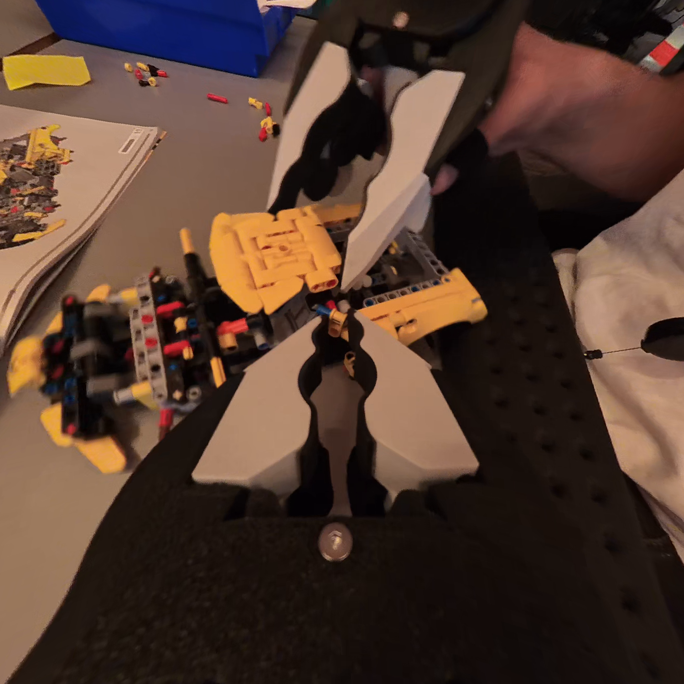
Depth reading at the blue bin at (166, 29)?
A: 82 millimetres
B: 354 millimetres
C: 170 millimetres
B
From the camera, how far is the yellow sheet at (44, 70)?
A: 178 millimetres
B: 1115 millimetres
C: 328 millimetres
D: 605 millimetres
C
Say the depth of the spot at pixel (262, 216).
A: 94 millimetres
B: 159 millimetres
B
Give the depth of the spot at pixel (137, 16) relative to the camera.
A: 245 millimetres
B: 489 millimetres
C: 346 millimetres
D: 690 millimetres
C
Looking at this photo, what's the depth of the spot at pixel (509, 606)?
A: 10 millimetres
B: 17 millimetres
C: 43 millimetres
D: 27 millimetres
C
What's the camera depth reading for the spot at pixel (620, 65)?
A: 176 millimetres
B: 40 millimetres
C: 84 millimetres
A
